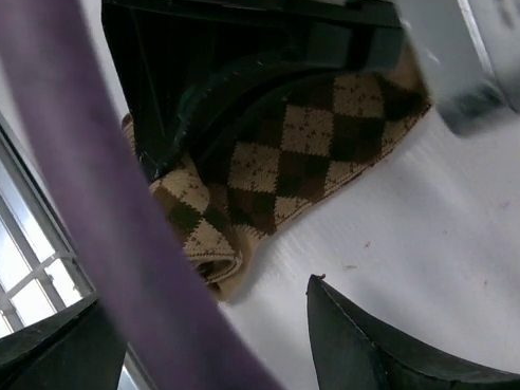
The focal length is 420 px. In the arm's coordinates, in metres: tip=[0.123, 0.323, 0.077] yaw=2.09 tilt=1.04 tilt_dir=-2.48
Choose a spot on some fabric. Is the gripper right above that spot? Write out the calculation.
Fabric: pixel (331, 129)
Where the gripper would land: (254, 292)
Error right in the picture ≈ 0.041 m
Error up in the picture ≈ 0.081 m
Picture right, in the arm's axes = (cos(yaw), sin(yaw)) = (cos(2.09), sin(2.09)) = (-0.496, 0.868)
Picture up, in the arm's axes = (-sin(yaw), cos(yaw)) = (-0.868, -0.496)
Move = error right × picture right + error up × picture up = 0.041 × (-0.496, 0.868) + 0.081 × (-0.868, -0.496) = (-0.091, -0.005) m
Target = tip + move = (0.123, 0.323) + (-0.091, -0.005) = (0.032, 0.318) m
Length of the move = √((-0.091)² + (-0.005)²) = 0.091 m
Lined up (within 0.02 m)? 0.091 ≥ 0.02, so no
